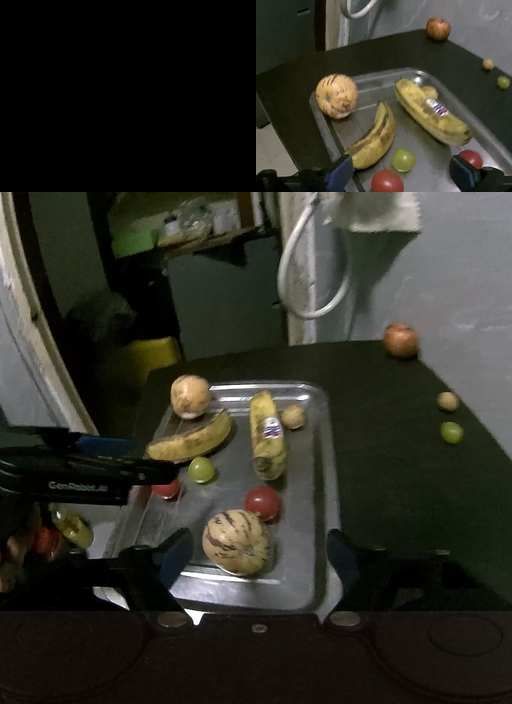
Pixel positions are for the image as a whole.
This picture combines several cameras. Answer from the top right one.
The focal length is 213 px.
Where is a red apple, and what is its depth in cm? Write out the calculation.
Location: (438, 28)
Edges: (425, 26), (450, 32)
Apparent size = sqrt((450 - 425)^2 + (32 - 26)^2) = 26 px
Real size ≈ 6.3 cm
Distance from the camera = focal length * real size / apparent size = 213 * 6.3 / 26 = 51.6 cm
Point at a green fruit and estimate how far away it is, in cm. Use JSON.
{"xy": [504, 82], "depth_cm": 40.2}
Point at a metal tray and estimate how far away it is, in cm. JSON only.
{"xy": [431, 169], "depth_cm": 24.0}
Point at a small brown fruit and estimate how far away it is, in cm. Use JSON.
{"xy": [488, 64], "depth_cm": 44.7}
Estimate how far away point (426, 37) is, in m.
0.530
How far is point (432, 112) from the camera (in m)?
0.265
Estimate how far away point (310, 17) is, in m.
0.944
